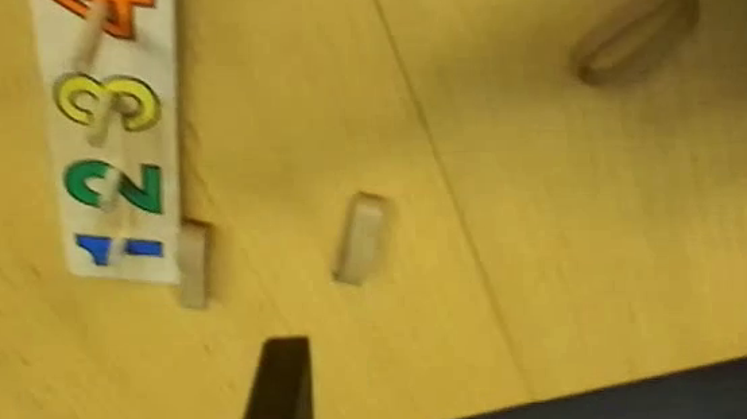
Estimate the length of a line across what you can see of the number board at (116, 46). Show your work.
Real size ≈ 5.4 cm
Opposite edges: (37, 50), (177, 44)
Size in pixels = √((177 − 37)² + (50 − 44)²) = 140 px
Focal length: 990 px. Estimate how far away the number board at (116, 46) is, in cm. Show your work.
Distance from the camera = focal length × real size ÷ size in pixels = 990 × 5.4 ÷ 140 = 38.2 cm
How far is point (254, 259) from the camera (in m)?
0.479
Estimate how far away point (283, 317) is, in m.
0.508
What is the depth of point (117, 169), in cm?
42.5
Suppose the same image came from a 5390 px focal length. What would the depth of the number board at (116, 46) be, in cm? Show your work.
Distance from the camera = focal length × real size ÷ size in pixels = 5390 × 5.4 ÷ 140 = 207.9 cm
